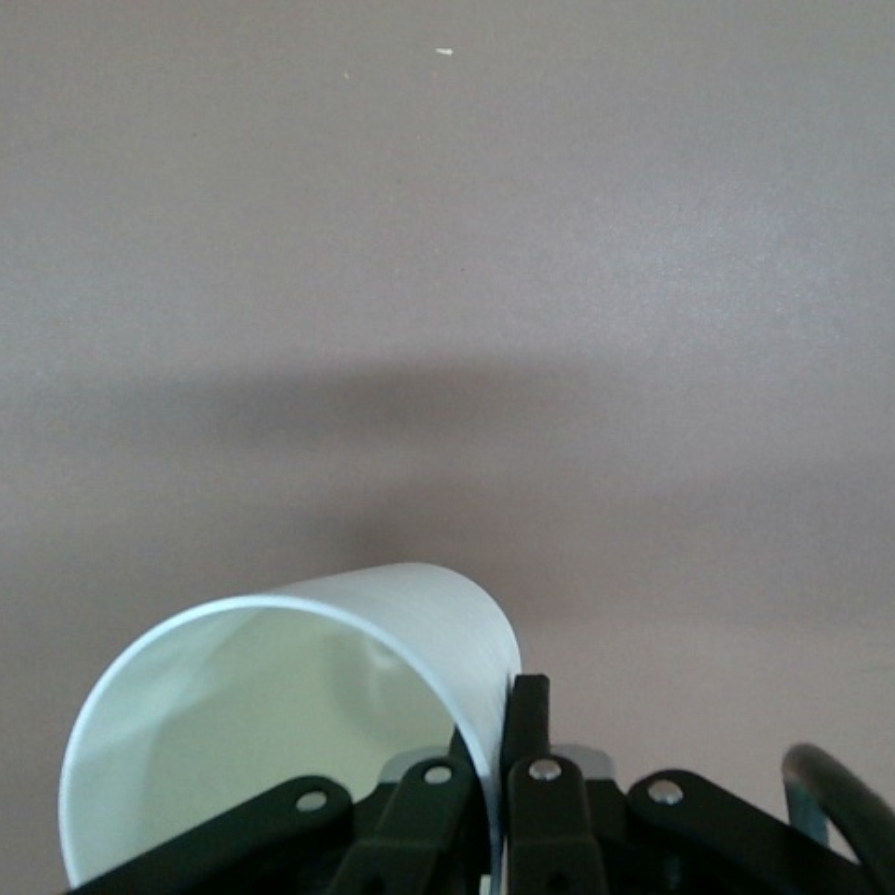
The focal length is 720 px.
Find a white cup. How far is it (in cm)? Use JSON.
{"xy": [329, 675], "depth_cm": 20.3}
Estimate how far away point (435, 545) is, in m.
0.31
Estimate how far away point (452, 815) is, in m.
0.11
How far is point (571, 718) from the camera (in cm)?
31.9
